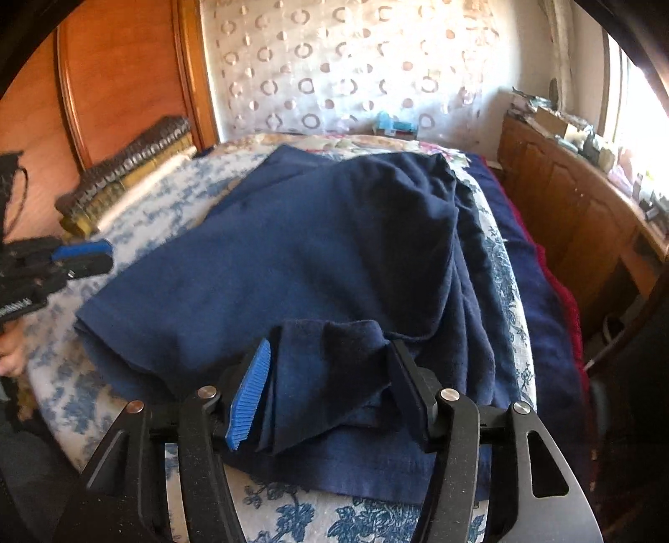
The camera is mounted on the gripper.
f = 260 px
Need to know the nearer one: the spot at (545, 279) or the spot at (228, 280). The spot at (228, 280).
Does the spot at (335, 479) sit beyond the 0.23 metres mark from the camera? No.
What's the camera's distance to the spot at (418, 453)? 0.101 metres.
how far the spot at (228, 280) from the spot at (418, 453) 0.153 metres.
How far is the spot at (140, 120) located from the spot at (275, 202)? 1.133 metres.
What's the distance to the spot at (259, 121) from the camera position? 1.895 metres.
